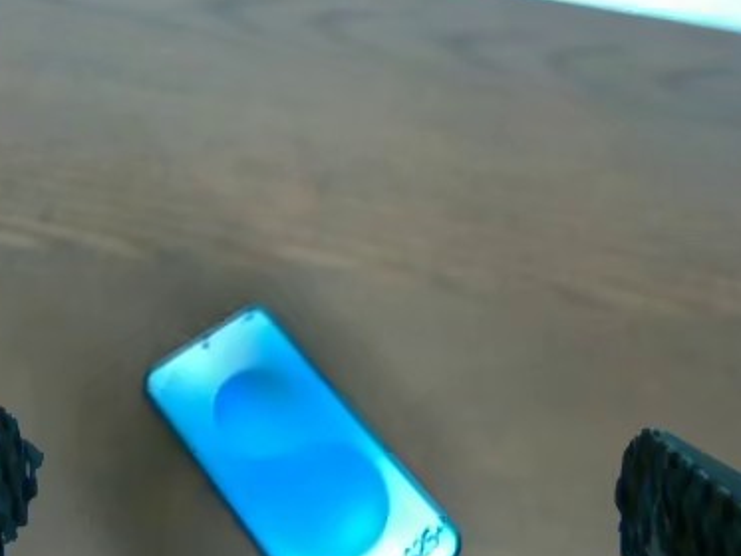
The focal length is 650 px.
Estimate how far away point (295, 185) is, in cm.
41.6
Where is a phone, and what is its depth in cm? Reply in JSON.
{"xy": [356, 537], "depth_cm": 28.6}
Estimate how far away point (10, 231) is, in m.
0.359
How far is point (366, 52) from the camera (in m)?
0.512
